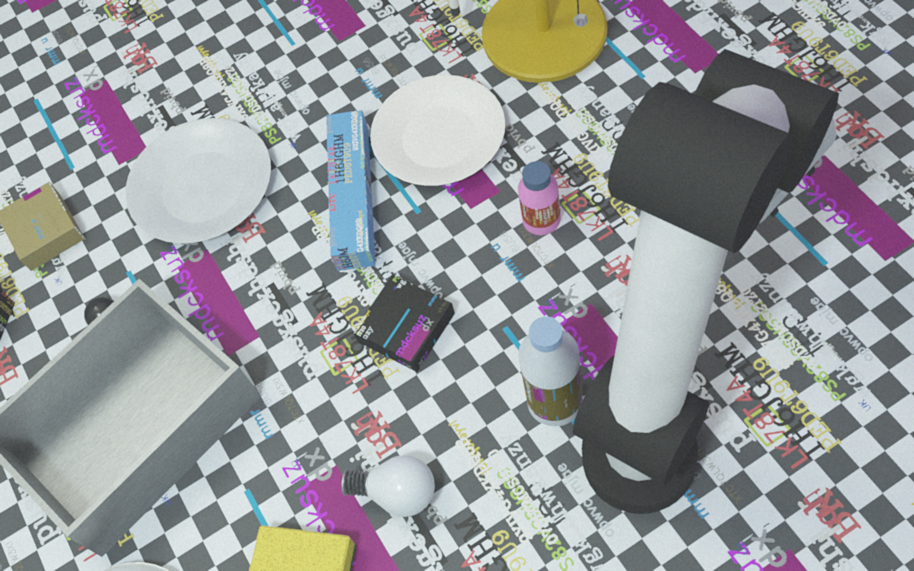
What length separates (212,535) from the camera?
1079mm

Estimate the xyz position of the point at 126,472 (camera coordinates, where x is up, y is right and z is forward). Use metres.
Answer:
(-0.182, -0.323, 1.040)

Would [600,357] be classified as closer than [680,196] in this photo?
No

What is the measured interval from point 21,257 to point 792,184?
0.874 meters

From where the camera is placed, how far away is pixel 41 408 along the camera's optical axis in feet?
3.717

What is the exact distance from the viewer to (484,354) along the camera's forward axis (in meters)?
1.135

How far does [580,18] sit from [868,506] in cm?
58.3

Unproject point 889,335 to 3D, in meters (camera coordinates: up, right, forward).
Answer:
(-0.051, 0.441, 1.084)

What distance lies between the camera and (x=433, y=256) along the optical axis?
47.28 inches

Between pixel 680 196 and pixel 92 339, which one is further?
pixel 92 339

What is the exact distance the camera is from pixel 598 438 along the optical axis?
94.3 centimetres

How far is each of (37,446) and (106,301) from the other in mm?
172

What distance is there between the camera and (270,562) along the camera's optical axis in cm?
102.5

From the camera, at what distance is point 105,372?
1.181 meters

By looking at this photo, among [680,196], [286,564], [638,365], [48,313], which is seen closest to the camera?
[680,196]

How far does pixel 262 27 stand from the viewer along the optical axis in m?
1.403

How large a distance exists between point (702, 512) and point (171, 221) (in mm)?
689
